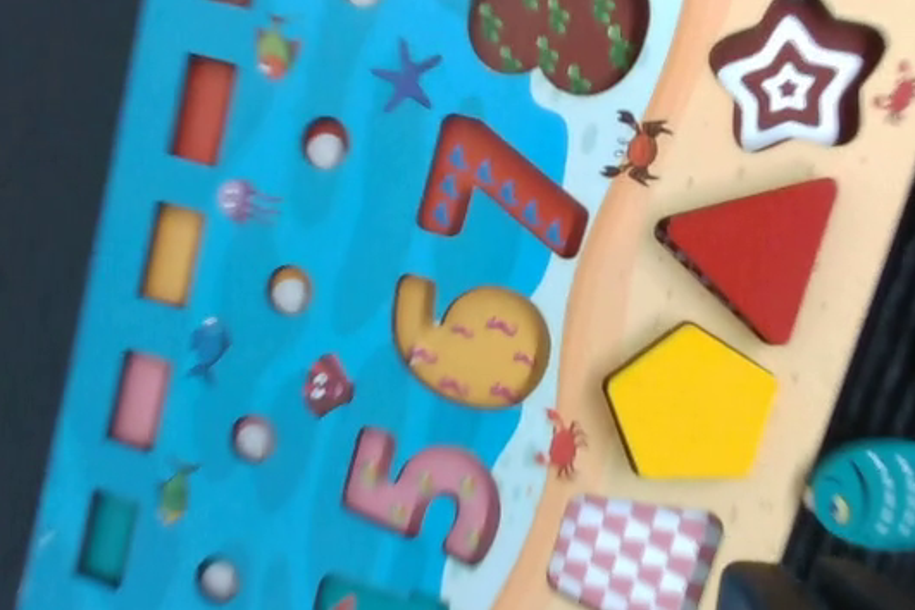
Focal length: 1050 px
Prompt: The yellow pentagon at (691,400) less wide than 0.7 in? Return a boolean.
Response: False

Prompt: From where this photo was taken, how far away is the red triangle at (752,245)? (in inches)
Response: ~8.5 in

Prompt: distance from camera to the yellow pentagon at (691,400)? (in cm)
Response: ~22.2 cm

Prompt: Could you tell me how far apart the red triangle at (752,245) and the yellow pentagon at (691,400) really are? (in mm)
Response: ~34 mm

